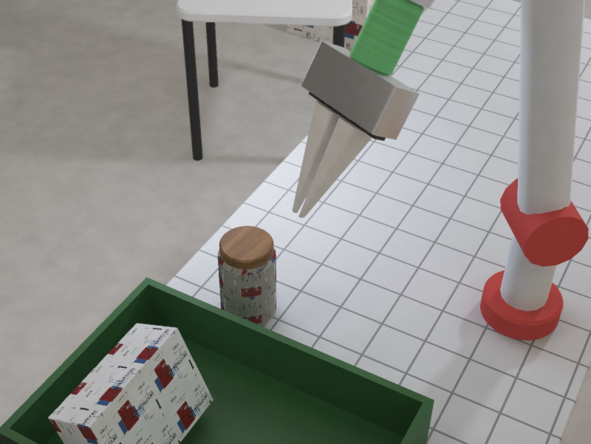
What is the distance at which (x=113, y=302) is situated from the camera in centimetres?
203.0

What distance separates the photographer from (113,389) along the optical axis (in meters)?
0.887

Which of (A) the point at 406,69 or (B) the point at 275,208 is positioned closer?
(B) the point at 275,208

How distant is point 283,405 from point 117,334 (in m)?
0.214

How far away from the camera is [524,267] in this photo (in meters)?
1.051

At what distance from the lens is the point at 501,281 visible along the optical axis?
1132mm

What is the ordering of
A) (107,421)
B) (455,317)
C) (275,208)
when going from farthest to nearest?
(275,208), (455,317), (107,421)

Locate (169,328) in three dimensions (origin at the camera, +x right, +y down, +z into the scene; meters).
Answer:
(-0.137, 0.116, 0.948)

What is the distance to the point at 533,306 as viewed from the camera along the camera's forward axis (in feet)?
3.574

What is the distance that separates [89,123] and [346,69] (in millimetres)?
1801

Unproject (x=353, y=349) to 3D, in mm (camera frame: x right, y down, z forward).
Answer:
(72, 159, 1088)

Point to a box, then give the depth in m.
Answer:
[137,393], 0.898 m

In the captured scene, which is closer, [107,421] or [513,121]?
[107,421]

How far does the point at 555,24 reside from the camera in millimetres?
826

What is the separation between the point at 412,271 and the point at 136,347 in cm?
42.4

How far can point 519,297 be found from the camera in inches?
42.58

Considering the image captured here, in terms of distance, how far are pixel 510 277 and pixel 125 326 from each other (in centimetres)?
47.4

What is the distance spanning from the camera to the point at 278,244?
4.046 ft
